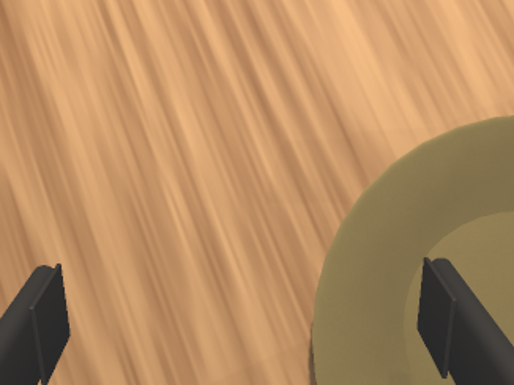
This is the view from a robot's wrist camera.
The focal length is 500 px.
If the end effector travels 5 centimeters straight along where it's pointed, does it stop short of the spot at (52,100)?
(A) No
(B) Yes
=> (B) Yes
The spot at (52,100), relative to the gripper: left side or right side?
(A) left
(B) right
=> (A) left
